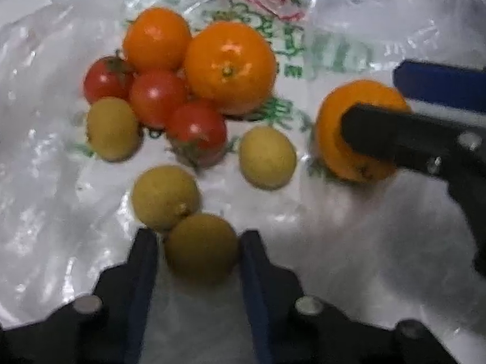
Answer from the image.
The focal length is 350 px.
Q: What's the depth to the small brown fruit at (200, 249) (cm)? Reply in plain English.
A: From where the picture was taken, the small brown fruit at (200, 249) is about 11.0 centimetres away.
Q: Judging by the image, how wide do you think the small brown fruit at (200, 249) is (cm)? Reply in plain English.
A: The estimated width of the small brown fruit at (200, 249) is 2.5 centimetres.
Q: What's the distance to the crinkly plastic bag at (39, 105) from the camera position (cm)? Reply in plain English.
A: The depth of the crinkly plastic bag at (39, 105) is 15.5 centimetres.
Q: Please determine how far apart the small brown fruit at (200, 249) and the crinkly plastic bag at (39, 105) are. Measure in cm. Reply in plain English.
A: Measured in 3D, the distance from the small brown fruit at (200, 249) to the crinkly plastic bag at (39, 105) is 10.5 centimetres.
